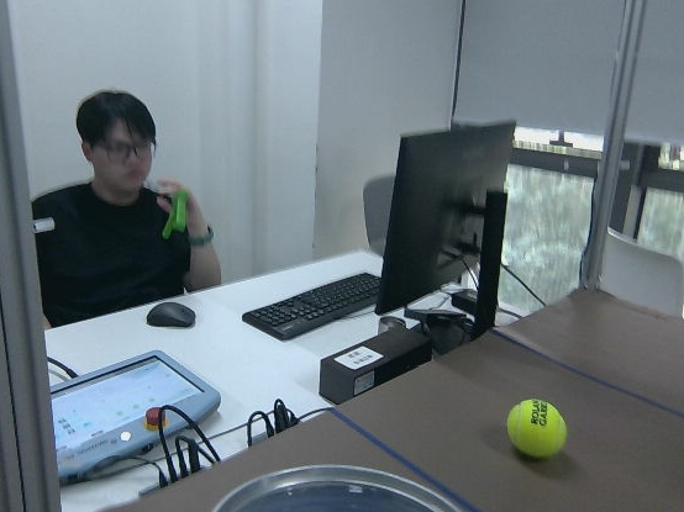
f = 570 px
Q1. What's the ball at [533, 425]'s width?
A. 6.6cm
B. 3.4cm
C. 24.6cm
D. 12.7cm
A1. A. 6.6cm

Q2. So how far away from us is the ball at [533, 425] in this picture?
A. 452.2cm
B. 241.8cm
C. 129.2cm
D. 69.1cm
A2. D. 69.1cm

